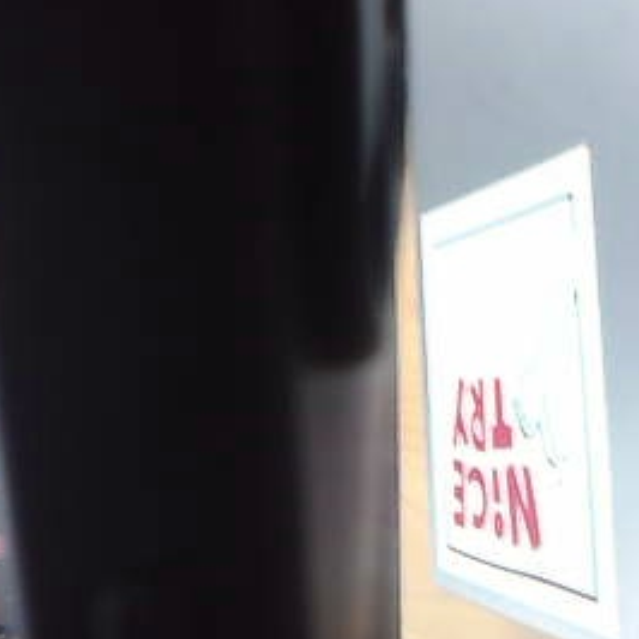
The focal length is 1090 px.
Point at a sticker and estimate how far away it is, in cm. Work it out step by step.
Location: (510, 267)
Opposite edges: (504, 178), (528, 607)
Size in the image = sqrt((528 - 504)^2 + (607 - 178)^2) = 430 px
Actual size: about 9.3 cm
Depth = focal length * actual size / size in the image = 1090 * 9.3 / 430 = 23.6 cm
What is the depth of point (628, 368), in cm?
19.4
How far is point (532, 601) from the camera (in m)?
0.232
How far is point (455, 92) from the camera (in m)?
0.270
